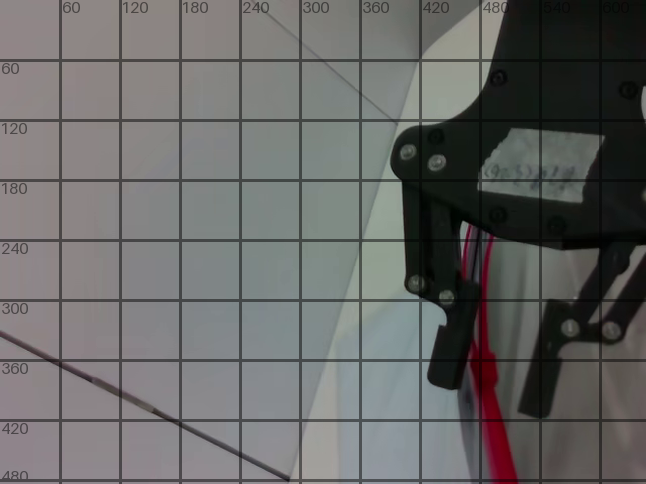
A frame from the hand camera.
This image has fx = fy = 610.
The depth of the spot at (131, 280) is 47.2 centimeters.
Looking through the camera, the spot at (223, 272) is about 52.5 centimeters away.
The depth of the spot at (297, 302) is 56.1 centimeters.
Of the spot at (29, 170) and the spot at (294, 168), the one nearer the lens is the spot at (29, 170).
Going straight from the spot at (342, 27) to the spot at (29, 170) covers 44.0 centimeters.
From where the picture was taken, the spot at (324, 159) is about 65.3 centimeters away.
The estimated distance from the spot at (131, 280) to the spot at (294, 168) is 21.9 centimeters.
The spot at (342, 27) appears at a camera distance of 75.5 centimeters.
